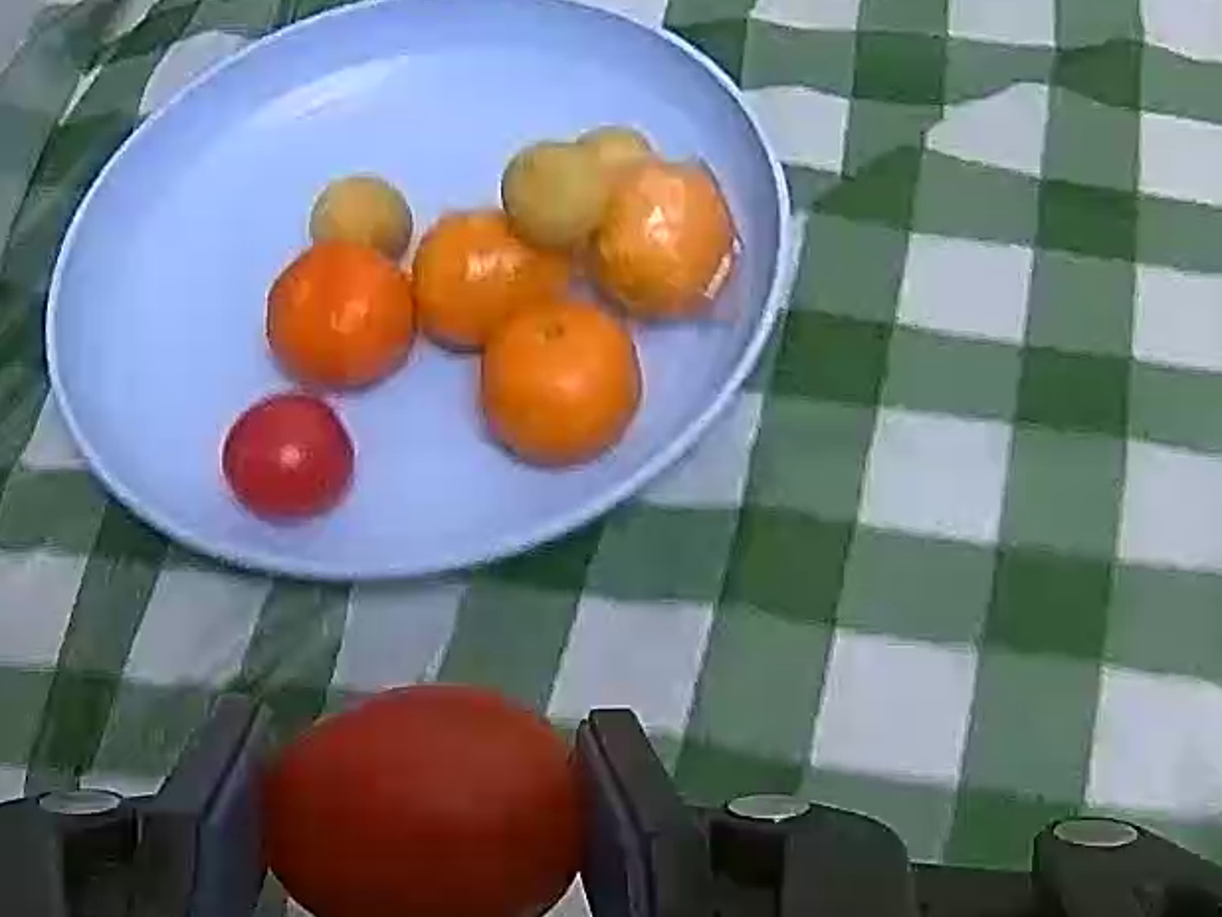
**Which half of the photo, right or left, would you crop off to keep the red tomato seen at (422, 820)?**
Right.

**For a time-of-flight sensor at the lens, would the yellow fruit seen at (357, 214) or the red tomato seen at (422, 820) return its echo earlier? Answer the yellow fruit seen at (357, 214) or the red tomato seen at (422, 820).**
The red tomato.

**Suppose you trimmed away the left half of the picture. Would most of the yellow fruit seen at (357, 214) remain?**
No.

